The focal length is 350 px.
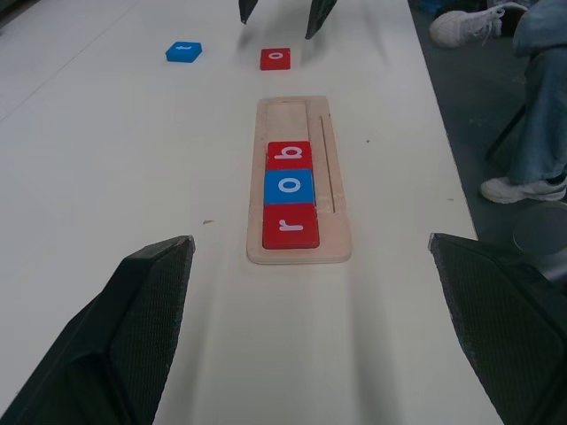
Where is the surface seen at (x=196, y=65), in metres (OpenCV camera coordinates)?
(-0.090, -0.154, 0.359)

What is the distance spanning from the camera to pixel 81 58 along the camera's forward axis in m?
0.383

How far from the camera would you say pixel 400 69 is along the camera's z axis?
1.097 ft

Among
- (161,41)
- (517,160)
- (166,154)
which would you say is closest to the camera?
(166,154)

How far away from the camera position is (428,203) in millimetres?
222

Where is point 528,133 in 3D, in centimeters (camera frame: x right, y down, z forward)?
(70.2, -23.6, 99.6)

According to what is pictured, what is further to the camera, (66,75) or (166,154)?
(66,75)

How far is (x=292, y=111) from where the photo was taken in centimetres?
29.5

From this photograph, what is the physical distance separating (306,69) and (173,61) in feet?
0.469

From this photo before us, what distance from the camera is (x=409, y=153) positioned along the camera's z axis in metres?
0.254

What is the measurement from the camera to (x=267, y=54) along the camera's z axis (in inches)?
14.28

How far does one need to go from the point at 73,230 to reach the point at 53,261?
2.3cm

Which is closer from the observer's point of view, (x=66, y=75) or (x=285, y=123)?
(x=285, y=123)

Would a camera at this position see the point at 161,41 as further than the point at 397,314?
Yes

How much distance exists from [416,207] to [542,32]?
0.987 meters

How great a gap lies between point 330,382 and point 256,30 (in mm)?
390

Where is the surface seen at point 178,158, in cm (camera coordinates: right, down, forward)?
(-7.9, -4.3, 26.3)

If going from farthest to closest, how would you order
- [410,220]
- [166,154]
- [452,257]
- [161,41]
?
[161,41] → [166,154] → [410,220] → [452,257]

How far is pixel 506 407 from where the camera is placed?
0.232ft

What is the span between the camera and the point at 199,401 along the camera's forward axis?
6.00 inches

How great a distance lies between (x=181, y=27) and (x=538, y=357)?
476 millimetres

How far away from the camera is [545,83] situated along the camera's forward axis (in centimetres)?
91.7

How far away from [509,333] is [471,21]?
1.140 metres
